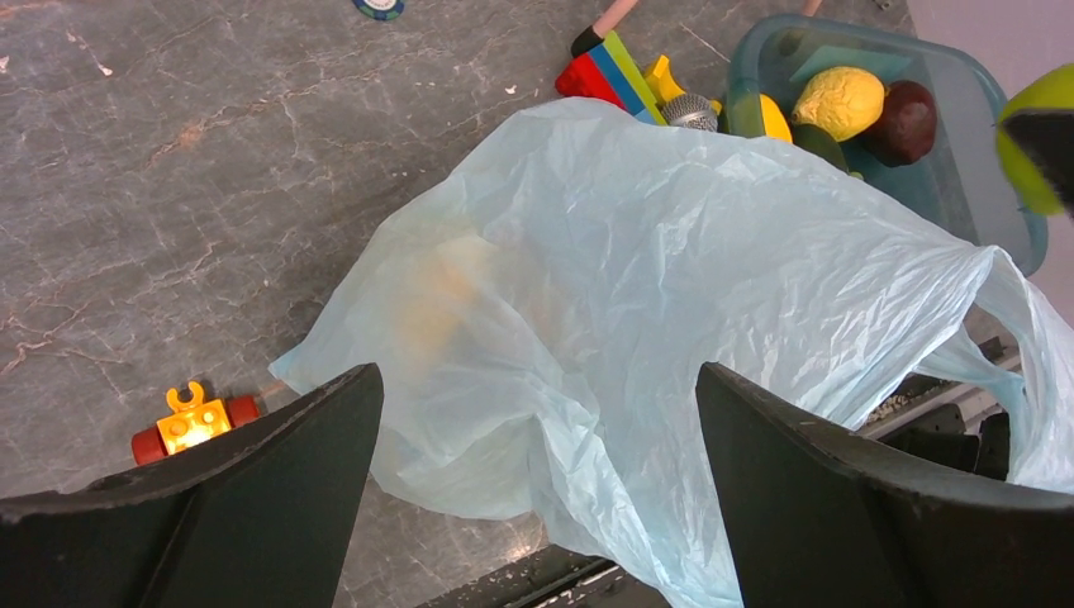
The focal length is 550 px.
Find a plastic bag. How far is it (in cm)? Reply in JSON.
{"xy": [625, 250], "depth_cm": 27.6}
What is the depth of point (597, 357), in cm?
28.5
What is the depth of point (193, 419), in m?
0.299
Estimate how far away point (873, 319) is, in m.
0.228
